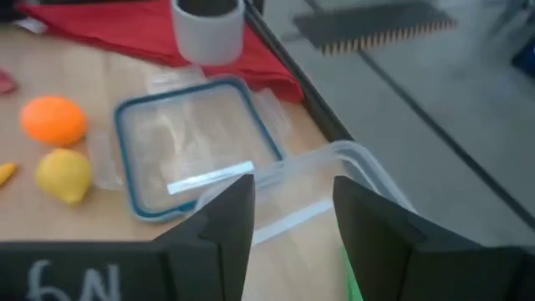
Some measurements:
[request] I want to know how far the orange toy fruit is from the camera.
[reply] about 27.4cm
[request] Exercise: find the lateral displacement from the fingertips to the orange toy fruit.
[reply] left 22.9cm
